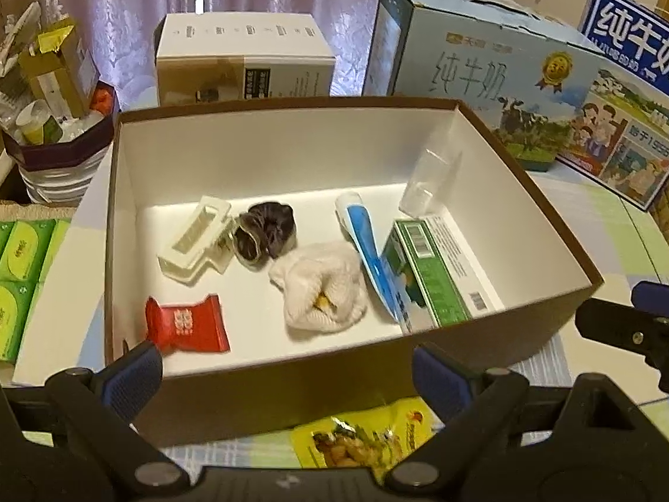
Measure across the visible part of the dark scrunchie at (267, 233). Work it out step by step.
Real size ≈ 6.1 cm
Edge pixels: (233, 247), (293, 217)
Apparent size = √((293 - 233)² + (247 - 217)²) = 67 px
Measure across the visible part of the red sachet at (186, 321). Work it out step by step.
Real size ≈ 3.6 cm
Edge pixels: (186, 305), (188, 352)
Apparent size = √((188 - 186)² + (352 - 305)²) = 47 px
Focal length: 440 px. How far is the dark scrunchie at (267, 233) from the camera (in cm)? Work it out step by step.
Distance = focal length × real size / apparent size = 440 × 6.1 / 67 = 40.1 cm
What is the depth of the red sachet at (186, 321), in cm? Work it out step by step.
Distance = focal length × real size / apparent size = 440 × 3.6 / 47 = 33.7 cm
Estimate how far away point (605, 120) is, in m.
0.495
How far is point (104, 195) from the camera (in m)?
0.441
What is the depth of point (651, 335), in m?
0.134
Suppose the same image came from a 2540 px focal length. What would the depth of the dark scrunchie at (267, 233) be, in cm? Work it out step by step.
Distance = focal length × real size / apparent size = 2540 × 6.1 / 67 = 231.3 cm
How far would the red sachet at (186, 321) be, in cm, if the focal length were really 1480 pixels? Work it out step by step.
Distance = focal length × real size / apparent size = 1480 × 3.6 / 47 = 113.4 cm
